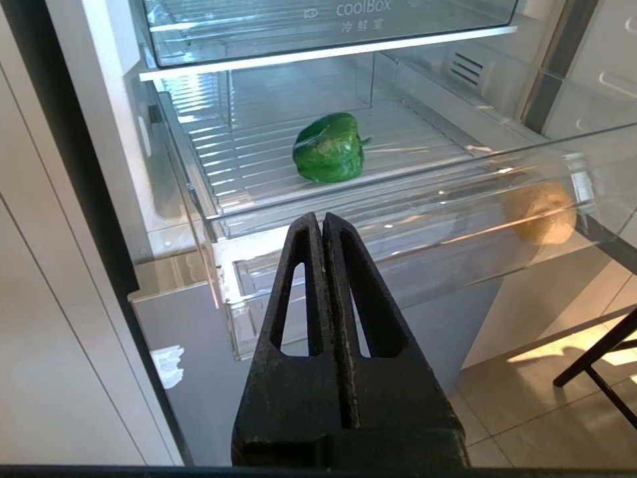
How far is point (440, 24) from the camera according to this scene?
544 millimetres

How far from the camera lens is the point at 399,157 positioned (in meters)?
0.635

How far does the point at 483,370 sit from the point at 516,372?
98 millimetres

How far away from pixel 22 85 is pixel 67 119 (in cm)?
5.0

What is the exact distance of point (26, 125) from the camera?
400mm

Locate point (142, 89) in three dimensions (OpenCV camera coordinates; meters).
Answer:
(-0.178, -0.150, 0.420)

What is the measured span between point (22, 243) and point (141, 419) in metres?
0.444

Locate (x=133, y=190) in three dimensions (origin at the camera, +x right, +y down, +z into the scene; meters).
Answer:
(-0.209, -0.054, 0.469)

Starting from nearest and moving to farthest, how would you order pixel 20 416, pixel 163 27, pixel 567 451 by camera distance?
pixel 163 27
pixel 20 416
pixel 567 451

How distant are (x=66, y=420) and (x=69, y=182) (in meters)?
0.460

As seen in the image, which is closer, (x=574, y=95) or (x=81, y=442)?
(x=574, y=95)

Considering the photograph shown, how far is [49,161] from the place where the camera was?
431mm

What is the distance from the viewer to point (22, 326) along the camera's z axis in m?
0.539

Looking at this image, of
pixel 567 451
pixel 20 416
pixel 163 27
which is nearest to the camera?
pixel 163 27

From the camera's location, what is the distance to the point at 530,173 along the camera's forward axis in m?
0.384

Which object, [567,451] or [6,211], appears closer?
[6,211]

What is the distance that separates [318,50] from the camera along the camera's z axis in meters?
0.484

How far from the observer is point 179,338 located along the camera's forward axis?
0.544 metres

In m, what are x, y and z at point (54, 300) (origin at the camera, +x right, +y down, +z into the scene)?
(-0.347, 0.080, 0.537)

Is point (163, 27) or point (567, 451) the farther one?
point (567, 451)

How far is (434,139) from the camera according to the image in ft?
2.201

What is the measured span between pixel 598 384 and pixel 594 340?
11.29 inches

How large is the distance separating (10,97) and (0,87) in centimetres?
1.1
